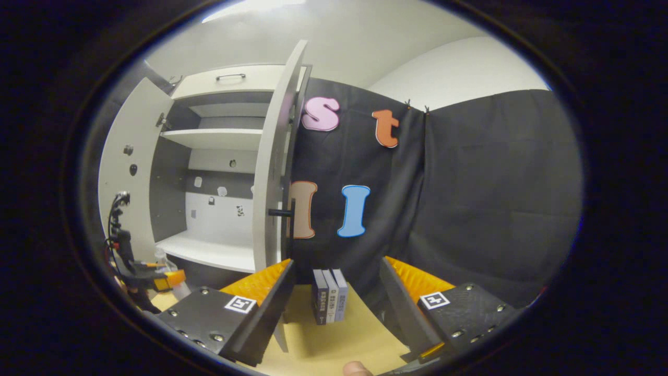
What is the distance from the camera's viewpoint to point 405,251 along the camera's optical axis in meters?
0.895

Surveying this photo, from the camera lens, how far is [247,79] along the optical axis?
1.258 ft

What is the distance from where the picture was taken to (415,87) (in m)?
1.186

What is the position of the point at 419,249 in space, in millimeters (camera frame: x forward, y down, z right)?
(792, 360, 466)

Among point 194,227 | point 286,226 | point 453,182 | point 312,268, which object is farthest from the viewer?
point 312,268

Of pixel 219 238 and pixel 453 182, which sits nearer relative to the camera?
pixel 219 238

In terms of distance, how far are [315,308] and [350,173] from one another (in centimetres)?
73.2

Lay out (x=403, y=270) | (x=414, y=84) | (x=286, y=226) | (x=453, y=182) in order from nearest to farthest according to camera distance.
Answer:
(x=403, y=270)
(x=286, y=226)
(x=453, y=182)
(x=414, y=84)

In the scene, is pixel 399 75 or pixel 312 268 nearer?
pixel 312 268

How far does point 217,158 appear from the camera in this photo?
0.607 m

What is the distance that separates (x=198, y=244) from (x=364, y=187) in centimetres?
83.9

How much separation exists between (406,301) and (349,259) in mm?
863

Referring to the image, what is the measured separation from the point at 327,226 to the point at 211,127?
2.693ft

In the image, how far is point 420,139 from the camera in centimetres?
91.5

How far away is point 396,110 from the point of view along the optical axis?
920 mm

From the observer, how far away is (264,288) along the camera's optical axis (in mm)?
89

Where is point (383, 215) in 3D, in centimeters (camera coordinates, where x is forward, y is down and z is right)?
(87.2, 14.9, 26.3)

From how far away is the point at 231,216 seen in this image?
25.00 inches

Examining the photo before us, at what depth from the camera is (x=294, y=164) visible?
773 mm

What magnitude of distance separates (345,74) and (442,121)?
1.868 meters

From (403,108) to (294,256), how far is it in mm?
1220

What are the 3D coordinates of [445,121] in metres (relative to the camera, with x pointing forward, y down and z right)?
(0.791, -0.494, 0.687)

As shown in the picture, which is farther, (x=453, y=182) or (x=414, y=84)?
(x=414, y=84)
